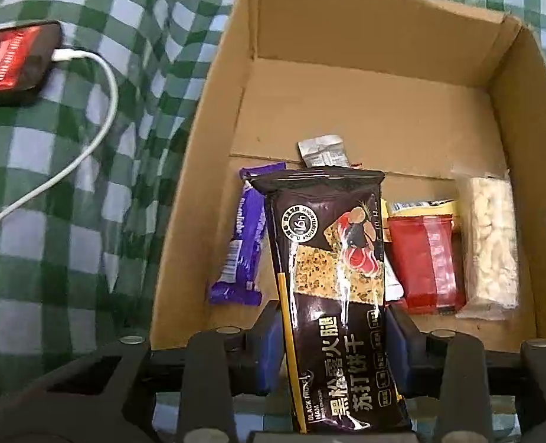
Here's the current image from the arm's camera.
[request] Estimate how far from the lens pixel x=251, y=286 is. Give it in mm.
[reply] 315 millimetres
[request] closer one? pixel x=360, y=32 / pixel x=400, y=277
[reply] pixel x=400, y=277
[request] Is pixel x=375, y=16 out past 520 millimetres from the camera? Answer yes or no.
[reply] no
